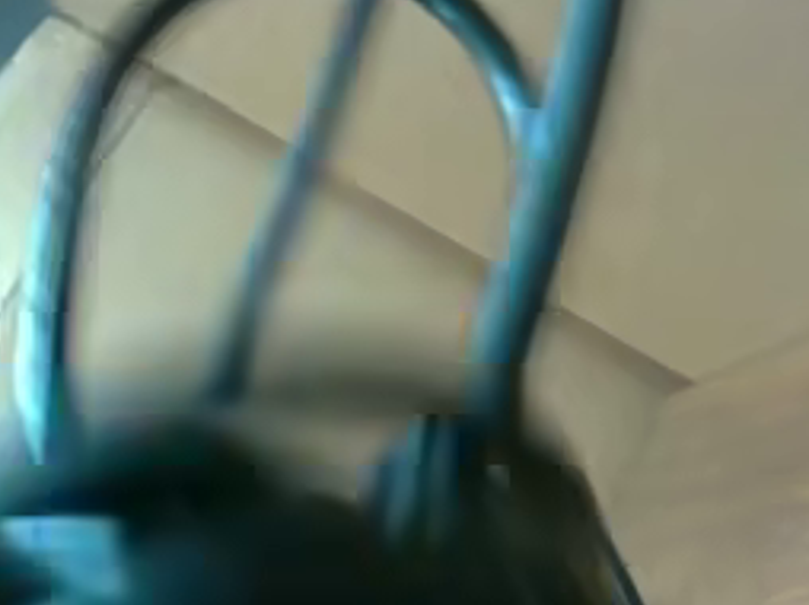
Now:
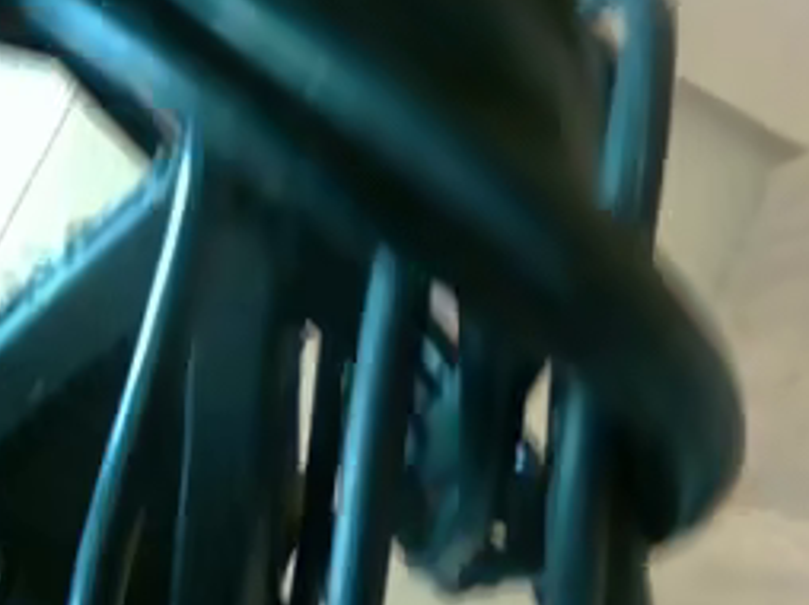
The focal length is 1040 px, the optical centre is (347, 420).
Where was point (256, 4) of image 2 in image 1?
moved
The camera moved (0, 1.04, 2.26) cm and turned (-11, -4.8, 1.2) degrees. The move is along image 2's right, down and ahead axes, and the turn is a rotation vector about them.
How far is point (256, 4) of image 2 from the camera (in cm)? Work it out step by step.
Same point in image 1: it moved, so can't triangulate
Depth by eye ~ 7.8 cm
